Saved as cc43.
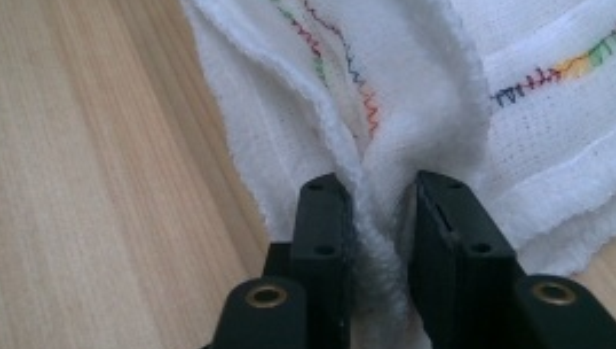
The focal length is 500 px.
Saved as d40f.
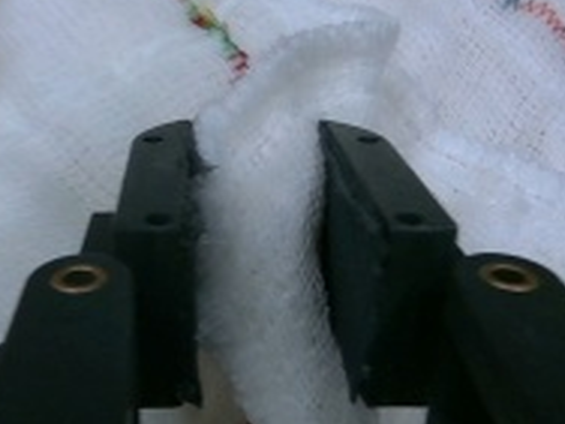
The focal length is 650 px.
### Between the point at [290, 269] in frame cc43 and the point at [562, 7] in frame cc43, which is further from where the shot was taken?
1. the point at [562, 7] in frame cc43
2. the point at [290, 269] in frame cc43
1

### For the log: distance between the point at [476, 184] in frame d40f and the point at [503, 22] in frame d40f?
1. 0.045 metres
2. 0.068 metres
1

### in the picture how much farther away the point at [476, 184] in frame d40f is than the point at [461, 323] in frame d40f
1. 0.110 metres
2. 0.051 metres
2

